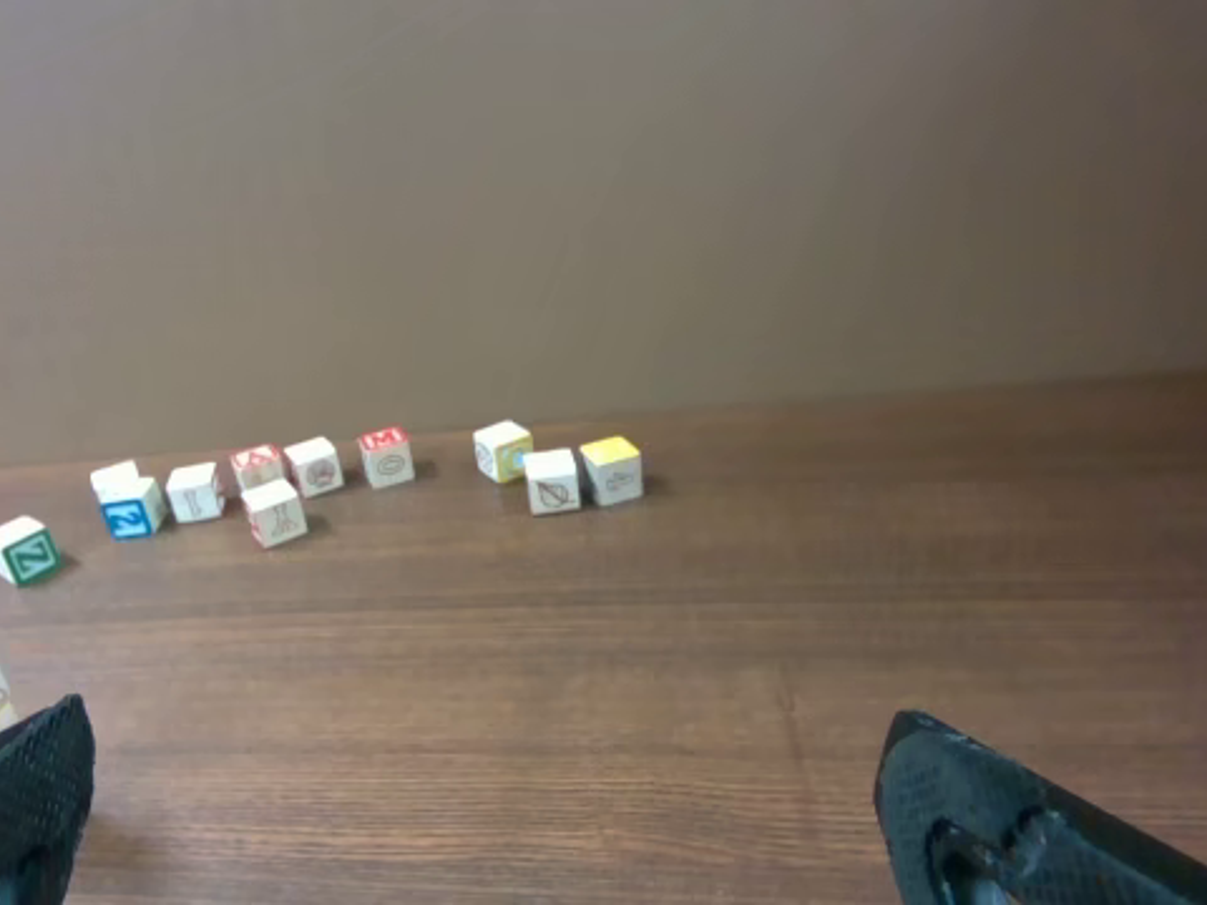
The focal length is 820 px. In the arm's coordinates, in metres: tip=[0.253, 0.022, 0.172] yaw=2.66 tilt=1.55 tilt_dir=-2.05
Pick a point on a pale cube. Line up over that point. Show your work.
Pale cube: at (551, 466)
Going straight down, the gripper lands: below the image
Error right in the image ≈ 0.020 m
Error up in the image ≈ 0.378 m
Image right, in the arm's axes = (cos(yaw), sin(yaw)) = (cos(2.66), sin(2.66)) = (-0.886, 0.463)
Image up, in the arm's axes = (-sin(yaw), cos(yaw)) = (-0.463, -0.886)
Move = error right × image right + error up × image up = 0.020 × (-0.886, 0.463) + 0.378 × (-0.463, -0.886) = (-0.193, -0.326) m
Target = tip + move = (0.253, 0.022) + (-0.193, -0.326) = (0.060, -0.304) m
Distance to move = √((-0.193)² + (-0.326)²) = 0.379 m
Lined up before the move (within 0.02 m)? 0.379 ≥ 0.02, so no
